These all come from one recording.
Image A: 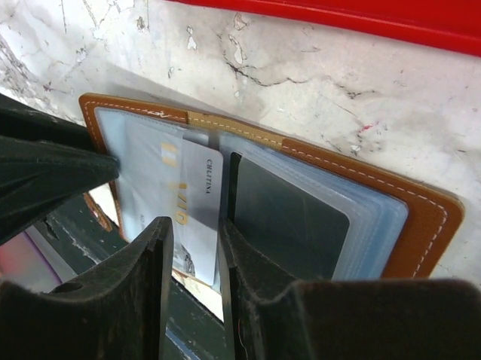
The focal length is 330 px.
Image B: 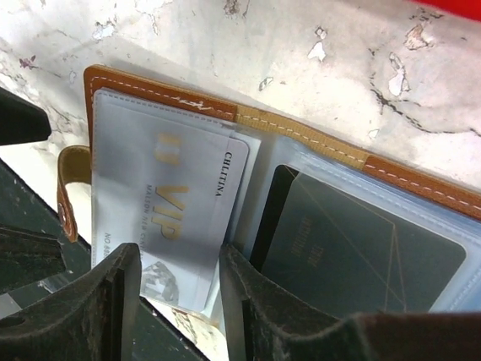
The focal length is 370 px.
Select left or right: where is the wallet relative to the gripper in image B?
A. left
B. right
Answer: B. right
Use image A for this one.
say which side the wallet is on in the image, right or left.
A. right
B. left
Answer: A. right
